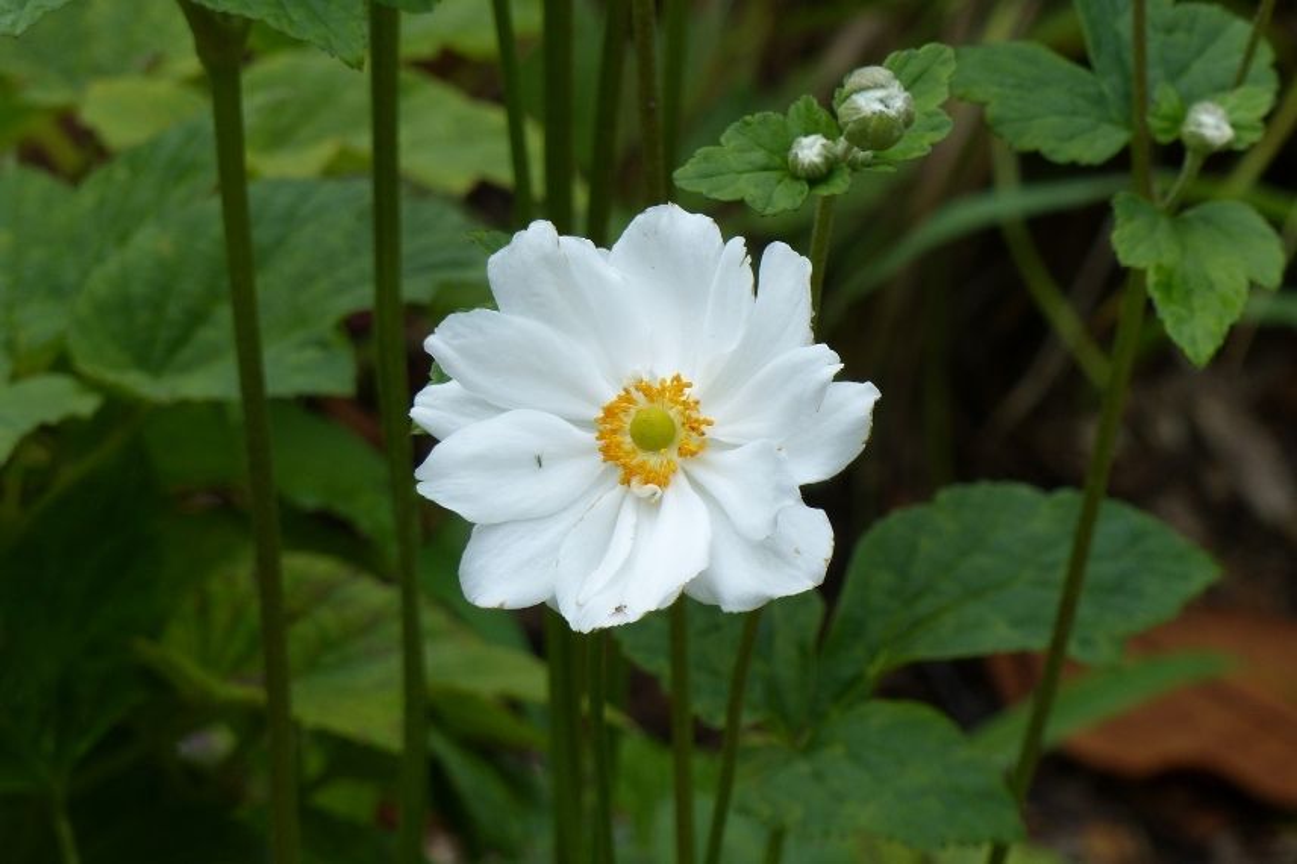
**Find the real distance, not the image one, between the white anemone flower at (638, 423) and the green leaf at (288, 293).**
0.156 meters

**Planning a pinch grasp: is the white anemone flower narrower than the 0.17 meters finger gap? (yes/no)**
Yes

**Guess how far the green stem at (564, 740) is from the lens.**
0.514 meters

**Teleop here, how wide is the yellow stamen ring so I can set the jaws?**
0.017 meters

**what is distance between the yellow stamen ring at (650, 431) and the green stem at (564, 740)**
0.097 meters

